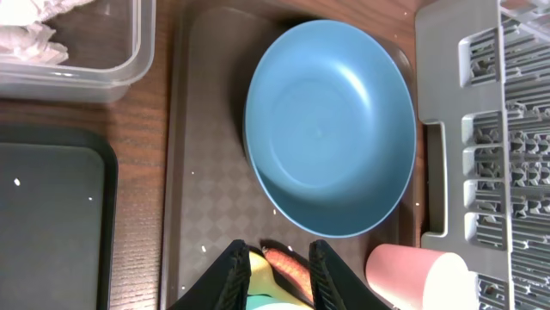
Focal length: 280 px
**In a 1x2 grid whose cells are indexed by increasing x, which cell contains the black tray near (58, 160), column 1 or column 0?**
column 0

**To find the black tray near (58, 160) in a copy of this photo flipped top-to-bottom, should you look on the left or right?**
left

**Does the pink cup near (421, 278) sit sideways between the pale yellow spoon near (264, 287) and the image's left edge?**
no

**Suppose a caption reads 'the pale yellow spoon near (264, 287) appears on the right side of the pink cup near (421, 278)'. Is the caption in error?**
yes

